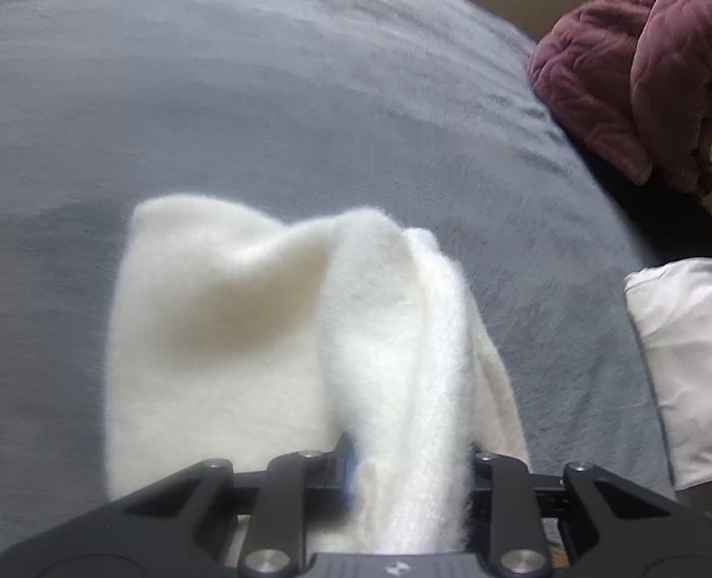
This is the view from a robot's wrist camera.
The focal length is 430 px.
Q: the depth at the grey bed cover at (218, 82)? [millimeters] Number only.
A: 361
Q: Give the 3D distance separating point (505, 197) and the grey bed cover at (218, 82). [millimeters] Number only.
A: 332
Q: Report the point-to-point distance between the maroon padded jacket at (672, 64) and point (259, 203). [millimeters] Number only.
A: 643
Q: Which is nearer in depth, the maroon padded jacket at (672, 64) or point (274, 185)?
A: point (274, 185)
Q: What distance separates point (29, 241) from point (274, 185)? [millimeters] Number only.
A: 192
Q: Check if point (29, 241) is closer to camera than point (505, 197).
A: yes
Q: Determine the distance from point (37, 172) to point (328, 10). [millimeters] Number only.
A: 429
